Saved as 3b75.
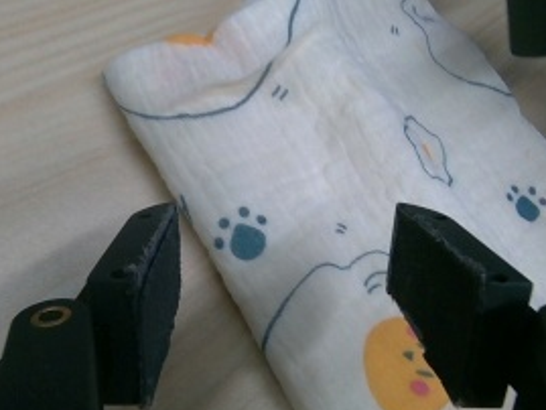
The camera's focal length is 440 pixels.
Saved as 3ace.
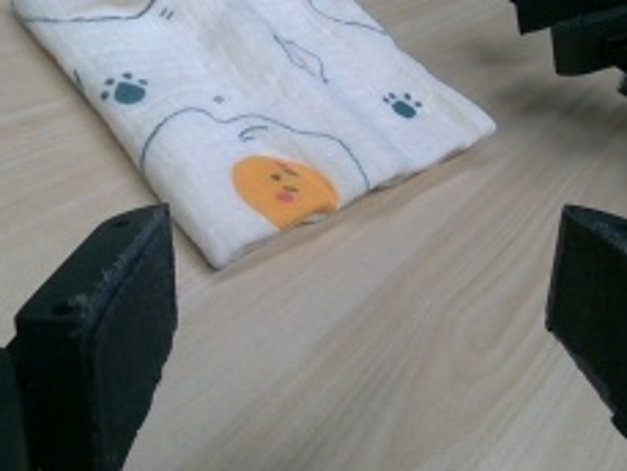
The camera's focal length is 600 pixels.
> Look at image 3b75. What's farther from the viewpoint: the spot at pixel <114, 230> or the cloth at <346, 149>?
cloth at <346, 149>
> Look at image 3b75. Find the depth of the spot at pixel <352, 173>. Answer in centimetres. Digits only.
14.6
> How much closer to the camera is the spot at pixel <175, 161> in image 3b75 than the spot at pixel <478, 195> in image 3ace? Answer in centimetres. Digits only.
11.5
